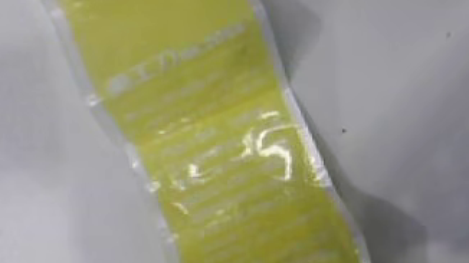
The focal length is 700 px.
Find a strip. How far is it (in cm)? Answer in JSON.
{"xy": [223, 176], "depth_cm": 14.9}
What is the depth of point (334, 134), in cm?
15.3
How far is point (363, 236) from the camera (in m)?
0.156
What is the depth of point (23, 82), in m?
0.147
